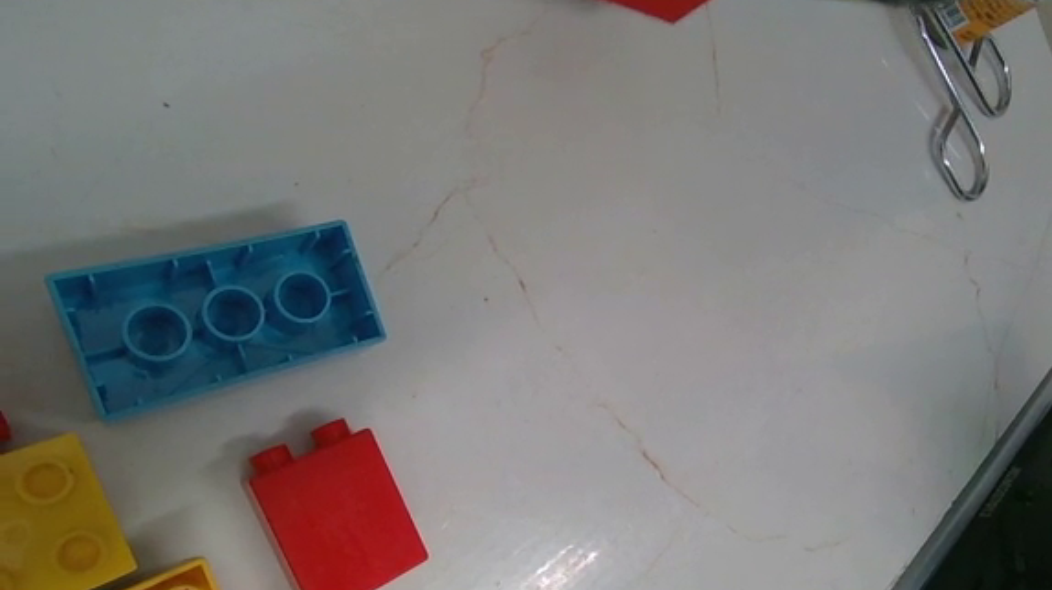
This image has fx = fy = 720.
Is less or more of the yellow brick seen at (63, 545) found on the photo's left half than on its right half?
more
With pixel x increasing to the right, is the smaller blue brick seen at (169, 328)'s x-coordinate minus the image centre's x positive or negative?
negative
